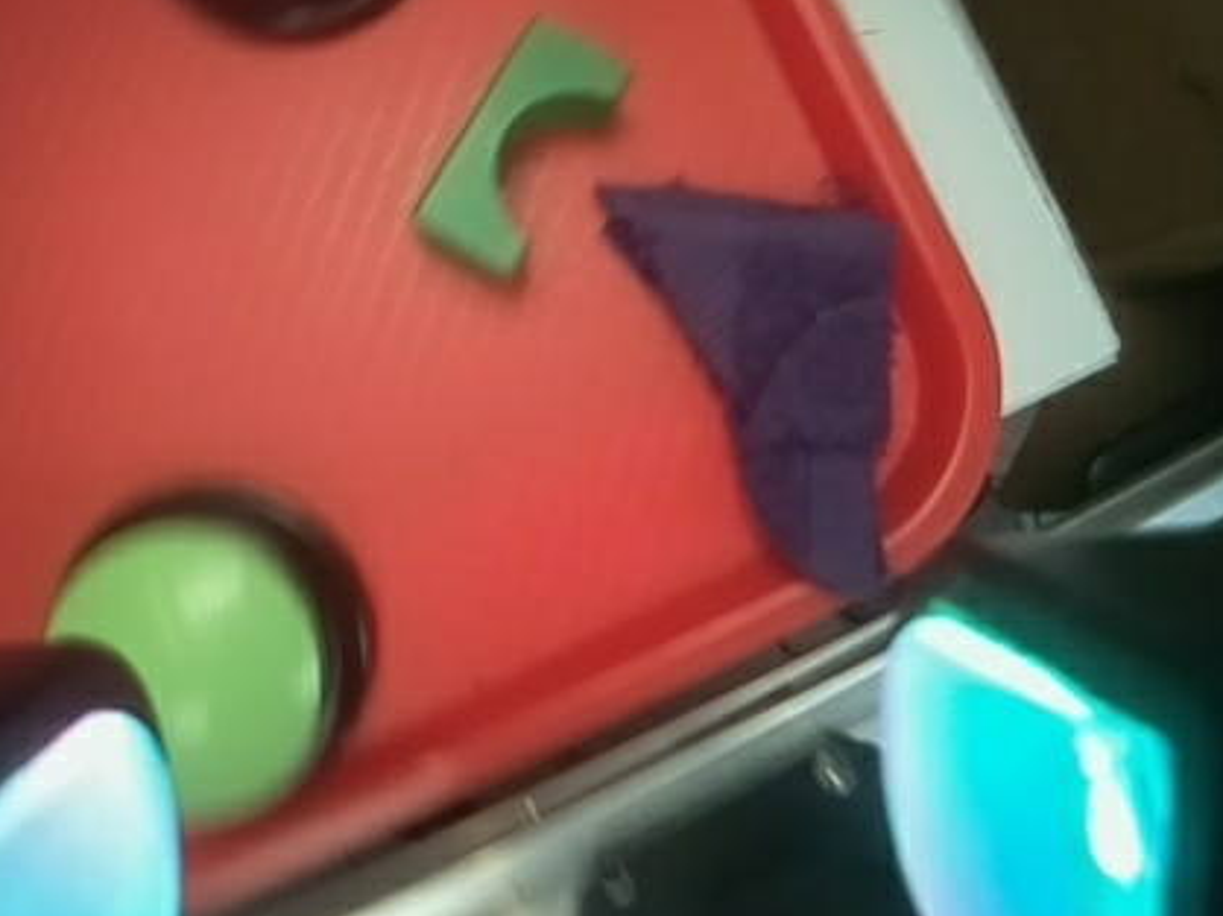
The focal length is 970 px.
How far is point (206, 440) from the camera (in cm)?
26.4
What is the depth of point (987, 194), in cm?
27.3
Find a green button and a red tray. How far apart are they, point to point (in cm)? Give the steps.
Green button: at (182, 595), depth ≈ 23.1 cm
Red tray: at (156, 206), depth ≈ 26.8 cm
Offset across the image ≈ 10.2 cm
Depth offset = 26.8 - 23.1 = 3.7 cm
Distance = √(offset across the image² + depth offset²) = √(10.2² + 3.7²) = 10.9 cm
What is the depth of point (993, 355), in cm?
24.9
